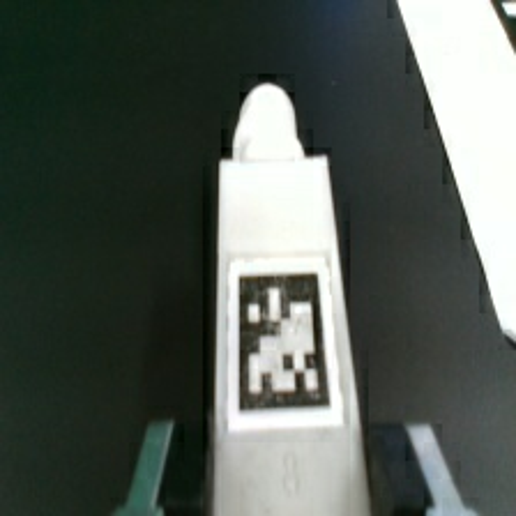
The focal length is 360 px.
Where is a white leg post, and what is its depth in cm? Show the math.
Pixel: (279, 254)
Opposite edges: (217, 300), (344, 300)
Span in pixels = 344 - 217 = 127 px
True span: about 2.6 cm
Depth = focal length * true span / span in pixels = 360 * 2.6 / 127 = 7.4 cm
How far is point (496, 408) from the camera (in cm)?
11.4
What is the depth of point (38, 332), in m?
0.11
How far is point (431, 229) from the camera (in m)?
0.14
